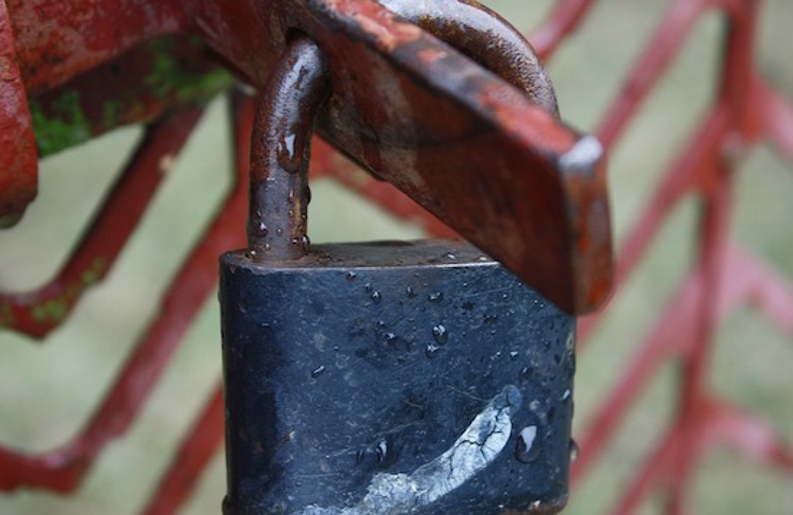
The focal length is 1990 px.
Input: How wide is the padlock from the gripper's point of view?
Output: Roughly 5.1cm
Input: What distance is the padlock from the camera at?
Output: Roughly 28.1cm
